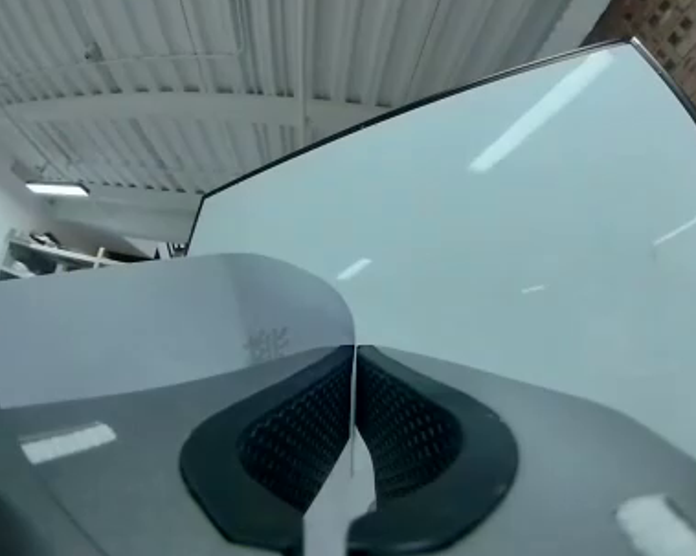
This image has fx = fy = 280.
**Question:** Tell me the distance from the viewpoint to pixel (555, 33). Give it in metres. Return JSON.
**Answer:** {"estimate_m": 0.839}

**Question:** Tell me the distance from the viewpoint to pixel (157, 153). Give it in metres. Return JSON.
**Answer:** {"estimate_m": 2.195}

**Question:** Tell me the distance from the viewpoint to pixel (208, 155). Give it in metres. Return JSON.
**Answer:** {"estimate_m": 2.230}

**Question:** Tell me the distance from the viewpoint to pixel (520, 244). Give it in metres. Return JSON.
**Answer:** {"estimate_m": 0.298}

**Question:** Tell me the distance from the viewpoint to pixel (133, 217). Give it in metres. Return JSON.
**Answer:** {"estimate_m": 2.956}

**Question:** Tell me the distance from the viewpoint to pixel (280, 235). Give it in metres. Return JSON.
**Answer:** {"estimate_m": 0.544}

